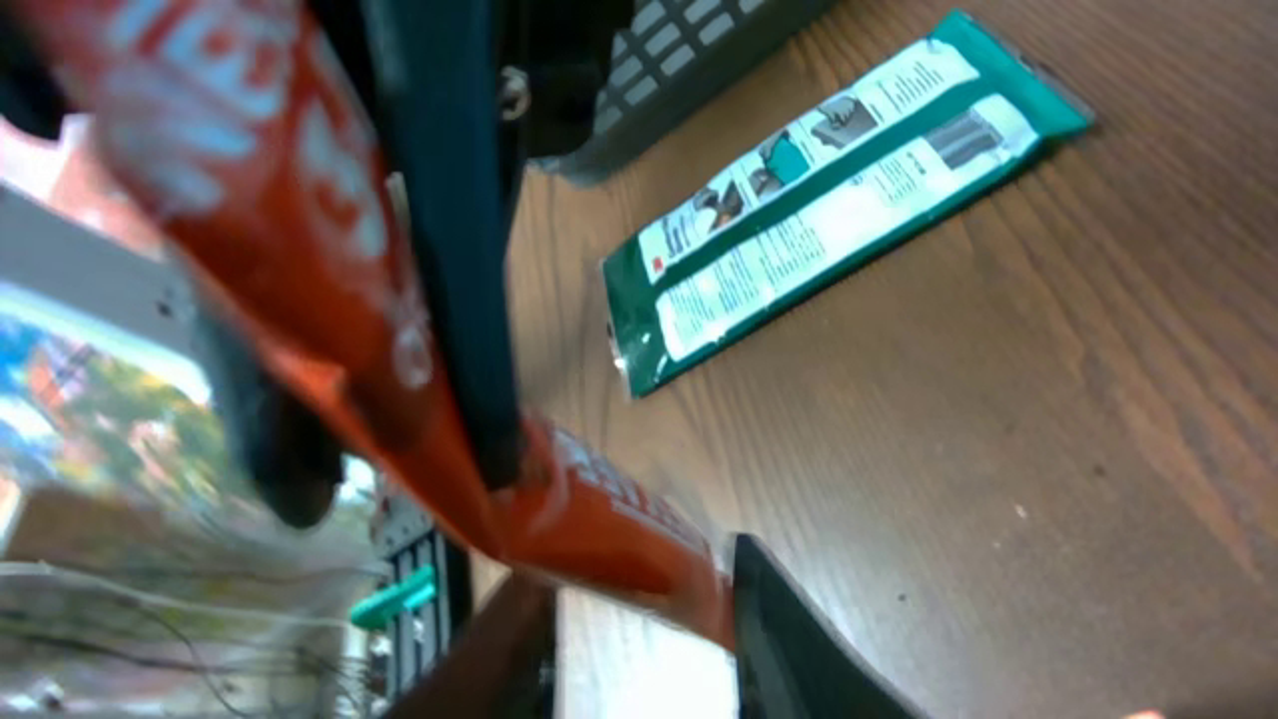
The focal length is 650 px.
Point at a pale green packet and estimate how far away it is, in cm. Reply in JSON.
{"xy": [903, 148], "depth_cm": 38.2}
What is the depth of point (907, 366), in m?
0.344
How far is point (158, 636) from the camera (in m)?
1.401
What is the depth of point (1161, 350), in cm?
28.0
